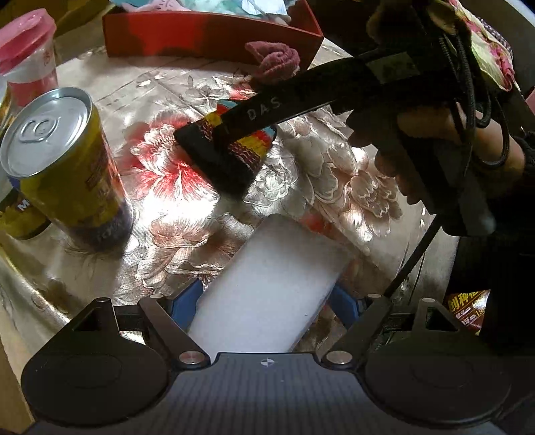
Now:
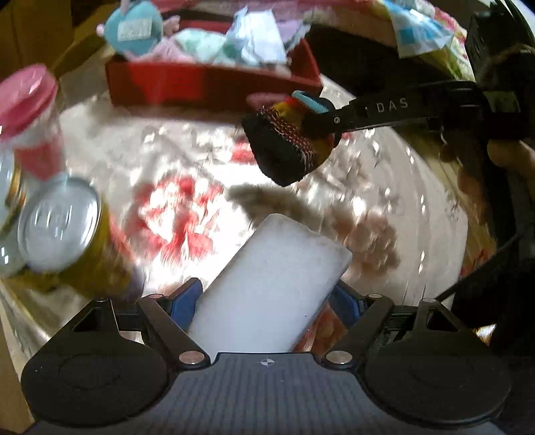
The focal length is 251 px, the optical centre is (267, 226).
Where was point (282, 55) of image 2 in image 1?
[282, 8]
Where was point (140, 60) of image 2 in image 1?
[138, 10]
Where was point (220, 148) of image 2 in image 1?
[217, 91]
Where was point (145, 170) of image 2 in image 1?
[140, 111]
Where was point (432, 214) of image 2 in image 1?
hidden
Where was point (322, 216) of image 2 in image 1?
[322, 159]
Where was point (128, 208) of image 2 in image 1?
[120, 147]
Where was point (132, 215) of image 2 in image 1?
[124, 153]
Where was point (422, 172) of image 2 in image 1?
hidden
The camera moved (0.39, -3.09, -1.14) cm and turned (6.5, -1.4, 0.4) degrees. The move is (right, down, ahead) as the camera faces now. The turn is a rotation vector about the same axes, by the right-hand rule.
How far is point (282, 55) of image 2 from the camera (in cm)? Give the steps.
Same point in image 1: (282, 8)
Lens distortion: too large to triangulate
Depth by eye ~ 27.6 cm
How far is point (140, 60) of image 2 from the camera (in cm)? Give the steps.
Same point in image 1: (138, 10)
Lens distortion: too large to triangulate
Depth by eye ~ 22.5 cm
